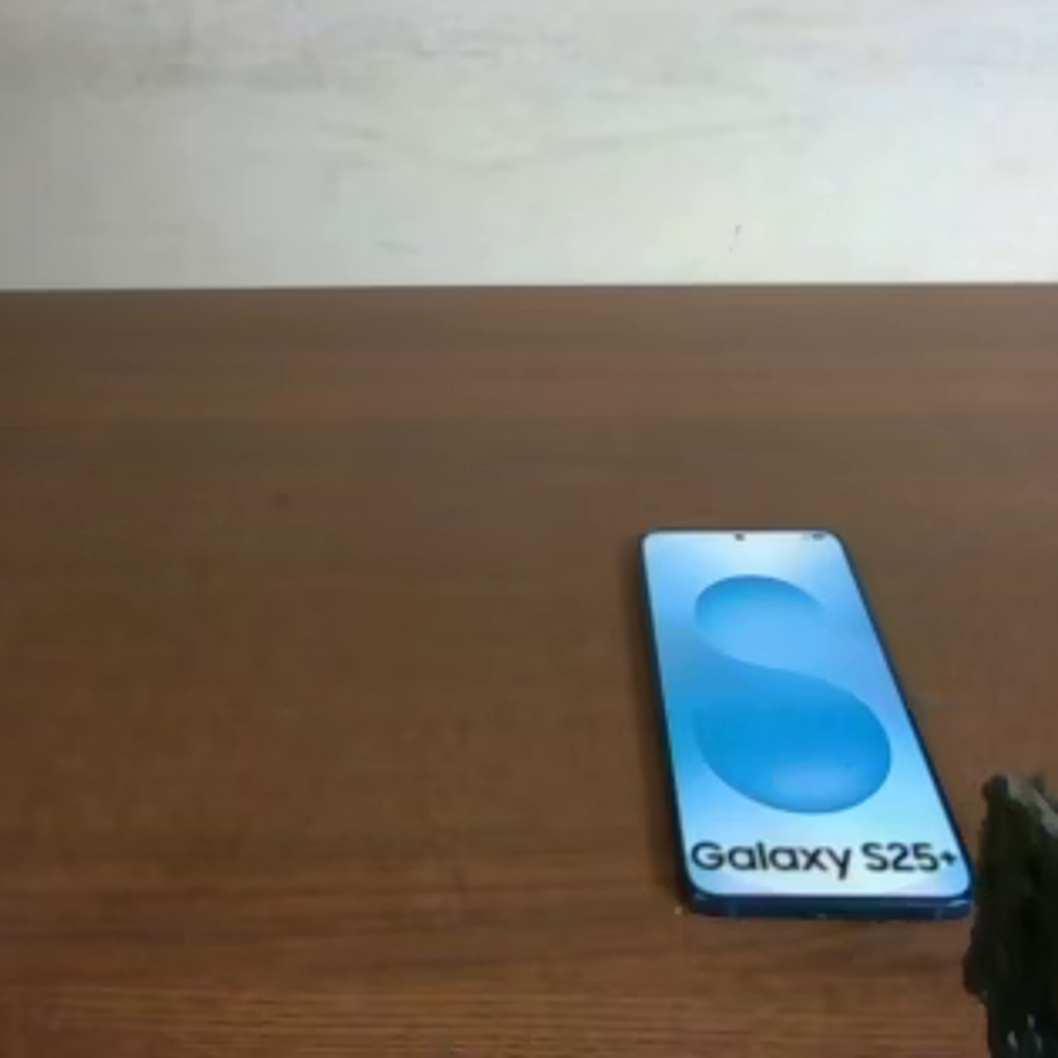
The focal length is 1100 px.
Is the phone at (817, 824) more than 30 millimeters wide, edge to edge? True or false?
True

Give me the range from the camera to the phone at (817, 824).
Depth: 29.5 centimeters.

